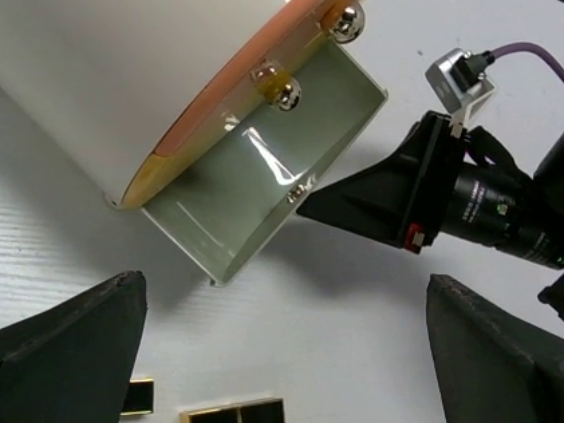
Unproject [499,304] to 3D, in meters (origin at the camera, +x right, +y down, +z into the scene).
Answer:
(0.232, 0.100, 0.550)

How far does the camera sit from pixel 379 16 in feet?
1.935

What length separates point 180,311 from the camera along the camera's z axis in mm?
402

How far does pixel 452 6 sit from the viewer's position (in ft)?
2.152

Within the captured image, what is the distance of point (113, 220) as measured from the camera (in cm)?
39.9

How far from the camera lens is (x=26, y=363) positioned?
8.9 centimetres

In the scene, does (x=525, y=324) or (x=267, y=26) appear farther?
(x=267, y=26)

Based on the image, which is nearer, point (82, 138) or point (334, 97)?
point (82, 138)

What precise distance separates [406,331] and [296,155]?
0.208 m

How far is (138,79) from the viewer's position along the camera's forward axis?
218 millimetres

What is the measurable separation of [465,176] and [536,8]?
1.709 ft

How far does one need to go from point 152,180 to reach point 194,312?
0.552 ft

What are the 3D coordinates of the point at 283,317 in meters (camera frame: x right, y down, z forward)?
(0.001, 0.089, 0.437)

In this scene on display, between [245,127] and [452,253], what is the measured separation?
0.274m

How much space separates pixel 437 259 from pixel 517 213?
0.170m

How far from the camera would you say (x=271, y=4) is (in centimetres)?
20.2

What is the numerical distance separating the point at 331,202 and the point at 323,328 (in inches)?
4.90

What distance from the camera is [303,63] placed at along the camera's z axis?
0.389 m

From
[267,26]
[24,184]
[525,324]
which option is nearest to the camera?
[525,324]

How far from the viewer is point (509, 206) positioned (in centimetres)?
36.5

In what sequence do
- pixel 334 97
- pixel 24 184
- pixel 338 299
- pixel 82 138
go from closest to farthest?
pixel 82 138 < pixel 24 184 < pixel 334 97 < pixel 338 299

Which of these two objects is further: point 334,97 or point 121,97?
point 334,97

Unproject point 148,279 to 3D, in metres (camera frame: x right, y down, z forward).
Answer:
(-0.100, 0.051, 0.398)
